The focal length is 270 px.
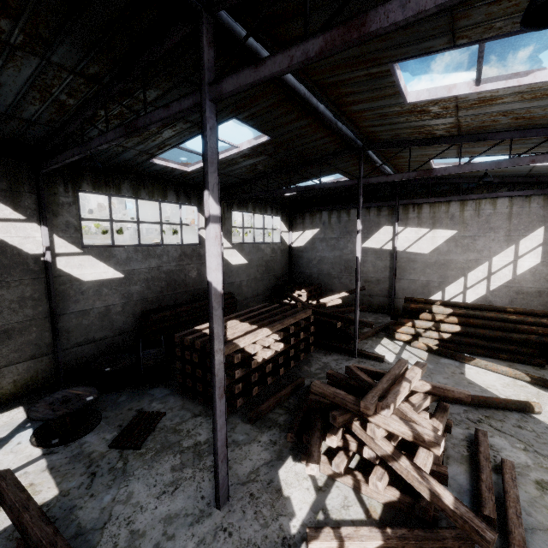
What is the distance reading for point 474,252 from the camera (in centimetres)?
1546

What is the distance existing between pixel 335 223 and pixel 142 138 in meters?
14.2

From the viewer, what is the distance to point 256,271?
1875 centimetres

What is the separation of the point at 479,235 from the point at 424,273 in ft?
11.4

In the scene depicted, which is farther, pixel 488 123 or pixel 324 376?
pixel 324 376

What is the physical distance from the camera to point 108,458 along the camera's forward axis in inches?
252

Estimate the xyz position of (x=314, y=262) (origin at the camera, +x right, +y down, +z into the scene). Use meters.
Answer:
(3.13, -0.89, 21.11)

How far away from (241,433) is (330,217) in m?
16.1

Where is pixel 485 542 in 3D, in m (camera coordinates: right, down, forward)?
(2.95, 3.75, 3.83)

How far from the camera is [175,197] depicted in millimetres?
13172

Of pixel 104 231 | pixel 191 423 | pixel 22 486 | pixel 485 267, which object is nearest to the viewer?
pixel 22 486

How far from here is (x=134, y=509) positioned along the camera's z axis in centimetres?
519

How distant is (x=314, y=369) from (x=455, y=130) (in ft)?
31.1

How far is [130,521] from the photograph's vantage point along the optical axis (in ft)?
16.3

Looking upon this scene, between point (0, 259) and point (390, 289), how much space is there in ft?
61.9

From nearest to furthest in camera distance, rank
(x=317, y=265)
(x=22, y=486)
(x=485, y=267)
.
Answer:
(x=22, y=486) → (x=485, y=267) → (x=317, y=265)

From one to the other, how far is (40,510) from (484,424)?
9938 mm

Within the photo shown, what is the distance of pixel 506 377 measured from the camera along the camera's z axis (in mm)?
10016

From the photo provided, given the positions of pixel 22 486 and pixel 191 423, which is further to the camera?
pixel 191 423

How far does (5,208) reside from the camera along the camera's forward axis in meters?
8.30

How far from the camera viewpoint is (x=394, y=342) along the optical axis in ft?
44.1

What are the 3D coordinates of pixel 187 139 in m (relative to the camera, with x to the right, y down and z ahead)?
(-2.79, -4.34, 8.88)

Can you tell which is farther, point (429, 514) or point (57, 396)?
point (57, 396)
